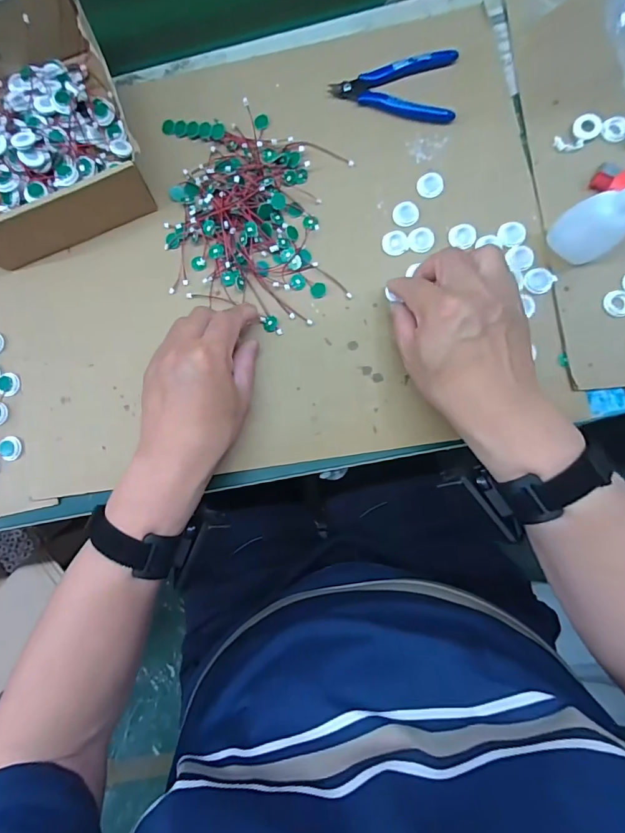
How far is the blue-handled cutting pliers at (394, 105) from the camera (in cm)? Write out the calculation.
Opposite edges: (330, 93), (458, 53)
Physical size parallel to the image plane: about 13.0 cm
Size in the image = sqrt((458 - 330)^2 + (93 - 53)^2) = 134 px
Focal length: about 420 px
Depth = focal length * physical size / size in the image = 420 * 13.0 / 134 = 40.7 cm
